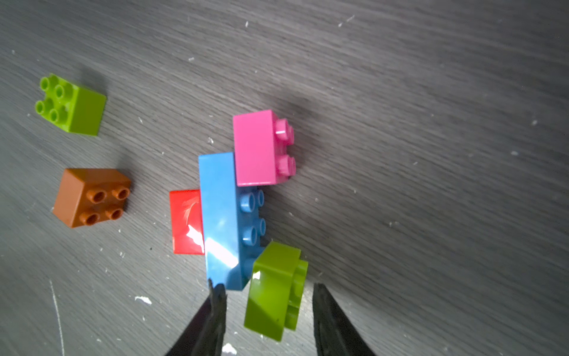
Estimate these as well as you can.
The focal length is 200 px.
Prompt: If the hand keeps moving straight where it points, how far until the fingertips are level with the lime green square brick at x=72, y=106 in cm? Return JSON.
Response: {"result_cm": 8.1}

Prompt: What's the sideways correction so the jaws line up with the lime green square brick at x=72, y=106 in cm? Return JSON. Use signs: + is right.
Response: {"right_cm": -14.5}

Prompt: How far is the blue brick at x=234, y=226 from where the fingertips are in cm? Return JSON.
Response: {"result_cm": 3.7}

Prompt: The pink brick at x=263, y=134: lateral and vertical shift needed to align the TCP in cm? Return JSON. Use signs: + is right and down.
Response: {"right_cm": -0.7, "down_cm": -6.5}

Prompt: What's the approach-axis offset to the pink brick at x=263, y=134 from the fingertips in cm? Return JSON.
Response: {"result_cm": 2.5}

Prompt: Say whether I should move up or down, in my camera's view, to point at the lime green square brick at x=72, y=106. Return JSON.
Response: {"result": "up"}

